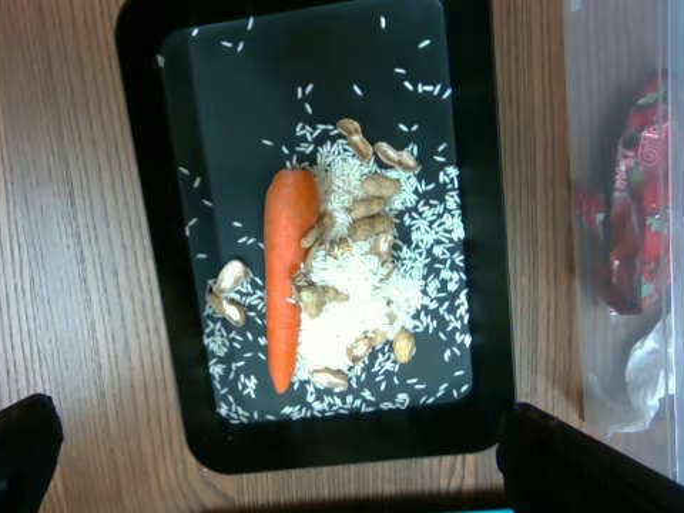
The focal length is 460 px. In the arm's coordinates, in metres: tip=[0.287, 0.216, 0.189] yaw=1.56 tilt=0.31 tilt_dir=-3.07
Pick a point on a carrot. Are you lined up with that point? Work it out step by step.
Carrot: pixel (288, 278)
Going straight down, the gripper lands at: (287, 275)
Gap right in the picture ≈ 0.001 m
Gap up in the picture ≈ -0.002 m
Picture right, in the arm's axes = (cos(yaw), sin(yaw)) = (cos(1.56), sin(1.56)) = (0.011, 1.000)
Picture up, in the arm's axes = (-sin(yaw), cos(yaw)) = (-1.000, 0.011)
Move = gap right · picture right + gap up · picture up = 0.001 · (0.011, 1.000) + (-0.002) · (-1.000, 0.011) = (0.002, 0.001) m
New position = tip + move = (0.287, 0.216) + (0.002, 0.001) = (0.289, 0.217) m
Length of the move = √(0.002² + 0.001²) = 0.002 m
Lined up (within 0.02 m)? 0.002 < 0.02, so yes
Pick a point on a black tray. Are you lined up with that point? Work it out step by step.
Black tray: pixel (163, 214)
Going straight down, the gripper lands at: (287, 275)
Gap right in the picture ≈ -0.076 m
Gap up in the picture ≈ 0.033 m
Picture right, in the arm's axes = (cos(yaw), sin(yaw)) = (cos(1.56), sin(1.56)) = (0.011, 1.000)
Picture up, in the arm's axes = (-sin(yaw), cos(yaw)) = (-1.000, 0.011)
Move = gap right · picture right + gap up · picture up = -0.076 · (0.011, 1.000) + 0.033 · (-1.000, 0.011) = (-0.034, -0.076) m
New position = tip + move = (0.287, 0.216) + (-0.034, -0.076) = (0.253, 0.140) m
Length of the move = √((-0.034)² + (-0.076)²) = 0.083 m
Lined up (within 0.02 m)? 0.083 ≥ 0.02, so no
